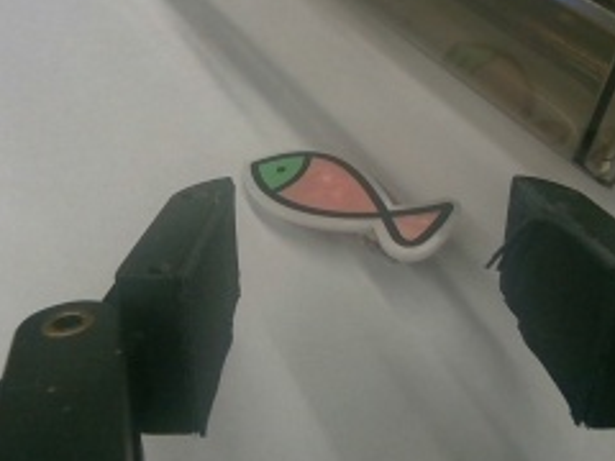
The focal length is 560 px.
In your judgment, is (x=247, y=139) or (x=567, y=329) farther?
(x=247, y=139)

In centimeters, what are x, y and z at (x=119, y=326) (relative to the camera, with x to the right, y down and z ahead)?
(-2.3, 1.2, 6.9)

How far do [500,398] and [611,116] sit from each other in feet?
0.188

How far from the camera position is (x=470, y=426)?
107 millimetres

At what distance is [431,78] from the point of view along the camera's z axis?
0.162m

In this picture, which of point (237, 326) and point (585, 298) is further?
point (237, 326)

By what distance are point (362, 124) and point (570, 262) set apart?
0.281ft

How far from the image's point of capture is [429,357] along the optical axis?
11.5cm

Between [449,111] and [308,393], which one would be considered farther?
[449,111]

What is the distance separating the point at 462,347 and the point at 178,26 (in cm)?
13.8

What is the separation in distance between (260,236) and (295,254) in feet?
0.034

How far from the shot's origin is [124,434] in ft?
0.174

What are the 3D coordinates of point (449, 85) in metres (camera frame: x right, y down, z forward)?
(0.041, -0.042, 0.159)

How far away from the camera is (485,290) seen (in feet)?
0.401

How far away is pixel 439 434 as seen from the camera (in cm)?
10.6

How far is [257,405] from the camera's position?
0.369 ft

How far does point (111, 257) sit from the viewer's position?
0.136 metres

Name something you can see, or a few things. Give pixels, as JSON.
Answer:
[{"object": "smoky clear box", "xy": [562, 34]}]
